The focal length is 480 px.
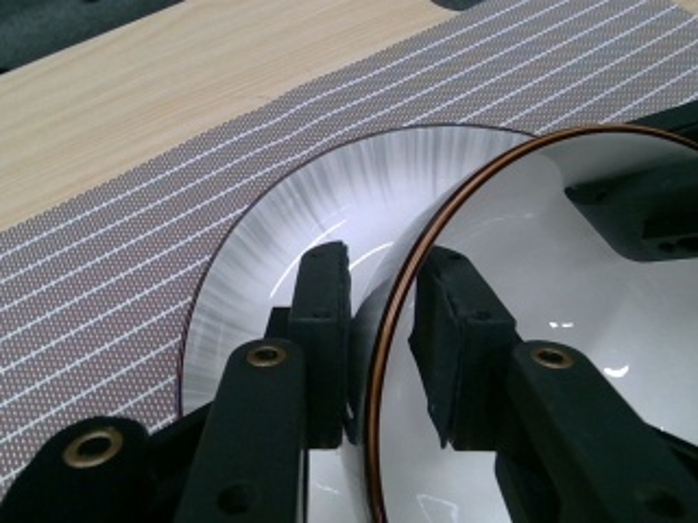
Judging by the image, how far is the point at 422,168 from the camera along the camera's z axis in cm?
19.3

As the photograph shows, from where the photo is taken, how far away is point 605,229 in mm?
100

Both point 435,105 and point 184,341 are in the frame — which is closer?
point 184,341

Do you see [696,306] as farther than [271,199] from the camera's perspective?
No

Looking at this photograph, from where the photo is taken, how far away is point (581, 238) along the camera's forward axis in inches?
5.00

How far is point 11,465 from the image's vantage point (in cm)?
16.2

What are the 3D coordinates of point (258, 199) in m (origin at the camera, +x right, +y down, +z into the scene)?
(-0.033, -0.022, 0.171)

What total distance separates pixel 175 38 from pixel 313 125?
106mm

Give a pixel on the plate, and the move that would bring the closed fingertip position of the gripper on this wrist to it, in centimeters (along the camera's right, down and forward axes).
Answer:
(251, 282), offset (-4.3, 0.0, 5.6)

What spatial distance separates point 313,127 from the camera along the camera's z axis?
0.755 feet

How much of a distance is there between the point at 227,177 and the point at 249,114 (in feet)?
0.131

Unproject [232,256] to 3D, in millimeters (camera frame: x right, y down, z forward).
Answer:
(-41, -2, 164)

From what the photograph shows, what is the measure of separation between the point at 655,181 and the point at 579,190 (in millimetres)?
16

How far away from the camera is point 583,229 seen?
125mm

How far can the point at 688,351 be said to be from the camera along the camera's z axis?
131 mm

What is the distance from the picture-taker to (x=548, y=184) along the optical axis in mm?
105

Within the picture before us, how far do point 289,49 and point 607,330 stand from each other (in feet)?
0.690
